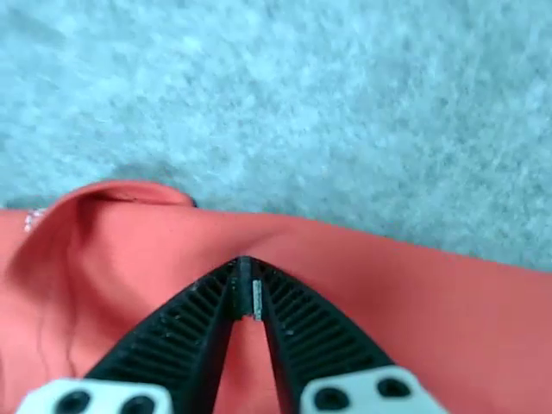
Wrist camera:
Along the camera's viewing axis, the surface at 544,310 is 5 inches out.
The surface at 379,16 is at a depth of 4 inches.
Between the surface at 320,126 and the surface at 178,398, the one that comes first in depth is the surface at 178,398.
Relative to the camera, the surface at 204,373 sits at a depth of 4 inches.
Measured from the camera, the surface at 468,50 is 4 inches away.
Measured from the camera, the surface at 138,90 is 4 inches away.
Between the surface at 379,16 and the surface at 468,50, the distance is 1 inch.
